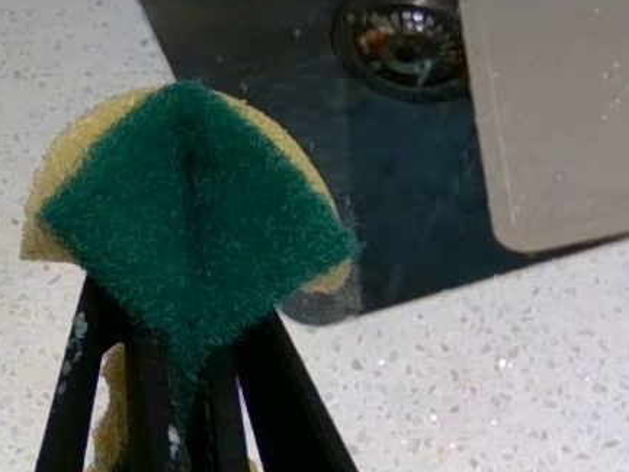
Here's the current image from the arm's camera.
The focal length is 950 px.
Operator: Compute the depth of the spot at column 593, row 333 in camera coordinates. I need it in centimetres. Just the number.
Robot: 36.4
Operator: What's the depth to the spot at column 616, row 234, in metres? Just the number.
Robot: 0.396
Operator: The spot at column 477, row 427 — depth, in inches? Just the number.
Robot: 13.2
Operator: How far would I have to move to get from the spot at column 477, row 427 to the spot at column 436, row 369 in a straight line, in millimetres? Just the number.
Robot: 24
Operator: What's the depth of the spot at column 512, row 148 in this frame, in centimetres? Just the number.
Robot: 42.9
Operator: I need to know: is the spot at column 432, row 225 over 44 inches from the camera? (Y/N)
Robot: N.
